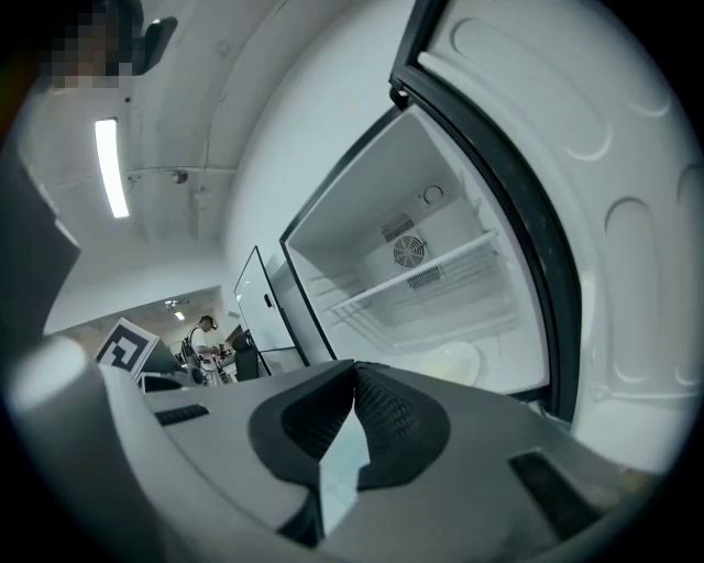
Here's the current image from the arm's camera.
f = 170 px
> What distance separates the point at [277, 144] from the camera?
Estimated at 41.8 in.
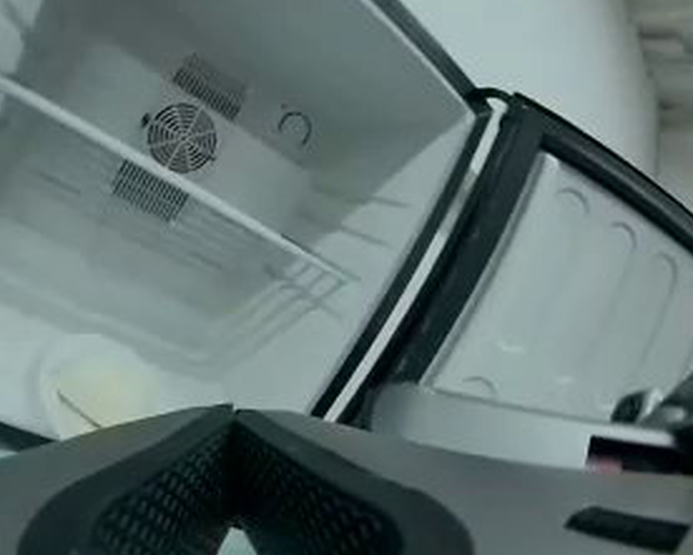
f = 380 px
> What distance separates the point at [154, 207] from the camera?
Estimated at 15.2 in.
